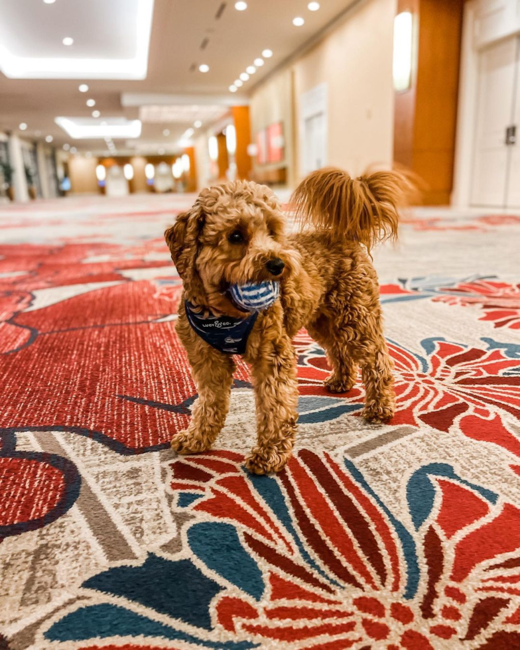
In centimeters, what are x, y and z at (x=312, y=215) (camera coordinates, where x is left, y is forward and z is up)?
(-14, 141, 31)

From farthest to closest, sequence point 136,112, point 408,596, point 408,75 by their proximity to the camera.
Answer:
point 136,112 → point 408,75 → point 408,596

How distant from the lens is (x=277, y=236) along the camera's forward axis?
114 cm

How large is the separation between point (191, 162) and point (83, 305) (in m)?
37.1

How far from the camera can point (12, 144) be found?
26.9m

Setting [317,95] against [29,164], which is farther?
[29,164]

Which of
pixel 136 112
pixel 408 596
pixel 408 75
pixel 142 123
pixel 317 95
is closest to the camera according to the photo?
pixel 408 596

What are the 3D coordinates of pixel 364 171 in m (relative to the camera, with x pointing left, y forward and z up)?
(-0.30, 1.44, 0.43)

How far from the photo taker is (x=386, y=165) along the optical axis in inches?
60.9

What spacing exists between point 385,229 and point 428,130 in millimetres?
8868

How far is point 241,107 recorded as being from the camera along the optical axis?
66.3ft

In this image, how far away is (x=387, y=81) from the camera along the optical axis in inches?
384

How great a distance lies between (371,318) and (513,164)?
8.84 m

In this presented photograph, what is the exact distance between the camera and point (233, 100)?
20031mm

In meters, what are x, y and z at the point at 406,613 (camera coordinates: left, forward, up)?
(-0.22, 0.76, -0.43)

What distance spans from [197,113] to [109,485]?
24.0 metres

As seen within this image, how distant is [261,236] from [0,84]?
58.8ft

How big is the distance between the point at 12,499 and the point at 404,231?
5.54 m

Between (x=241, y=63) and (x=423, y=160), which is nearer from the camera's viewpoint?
(x=423, y=160)

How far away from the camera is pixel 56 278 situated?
11.4ft

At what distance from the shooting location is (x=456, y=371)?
66.1 inches

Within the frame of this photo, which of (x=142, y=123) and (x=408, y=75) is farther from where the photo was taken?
(x=142, y=123)

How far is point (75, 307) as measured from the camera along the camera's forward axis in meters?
2.63
